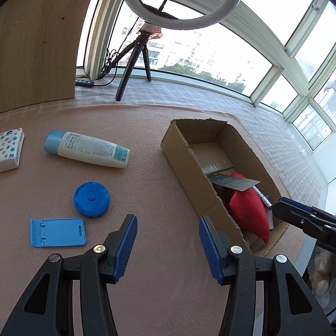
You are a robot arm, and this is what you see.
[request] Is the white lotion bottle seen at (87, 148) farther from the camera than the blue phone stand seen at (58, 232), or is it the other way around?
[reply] white lotion bottle
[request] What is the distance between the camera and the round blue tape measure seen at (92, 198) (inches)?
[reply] 7.4
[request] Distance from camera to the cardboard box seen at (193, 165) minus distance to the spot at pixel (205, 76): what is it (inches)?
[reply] -15.8
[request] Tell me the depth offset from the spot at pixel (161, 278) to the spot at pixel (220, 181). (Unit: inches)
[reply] 3.6
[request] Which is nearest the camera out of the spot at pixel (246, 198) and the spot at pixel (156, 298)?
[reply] spot at pixel (156, 298)
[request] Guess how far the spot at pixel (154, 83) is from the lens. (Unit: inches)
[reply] 19.3
